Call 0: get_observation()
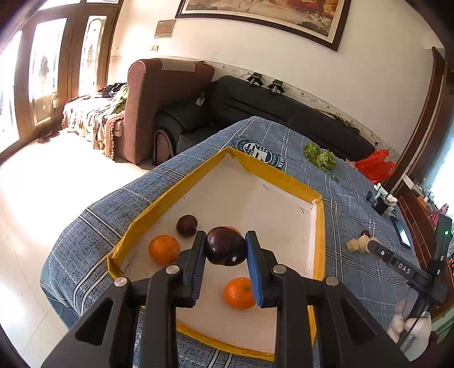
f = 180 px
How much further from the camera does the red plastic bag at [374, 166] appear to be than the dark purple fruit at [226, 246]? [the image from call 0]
That's about 33.2 inches.
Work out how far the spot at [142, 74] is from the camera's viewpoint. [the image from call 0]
It's about 33.9 inches away.
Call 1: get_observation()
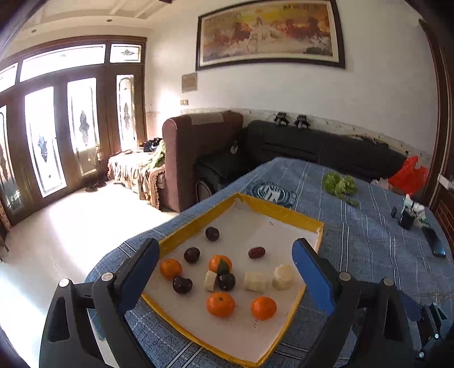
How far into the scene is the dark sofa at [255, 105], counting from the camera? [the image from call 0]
Depth: 55.2 inches.
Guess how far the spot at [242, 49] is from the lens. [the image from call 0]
Roughly 52.9 inches from the viewpoint.
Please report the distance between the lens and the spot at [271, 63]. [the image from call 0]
The depth is 52.7 inches.
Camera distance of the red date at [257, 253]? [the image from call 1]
Maybe 11.3 inches.
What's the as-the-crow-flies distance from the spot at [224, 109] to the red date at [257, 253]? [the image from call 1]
Just about 80.8 inches.
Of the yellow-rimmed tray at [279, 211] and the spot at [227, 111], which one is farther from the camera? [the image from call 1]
That's the spot at [227, 111].
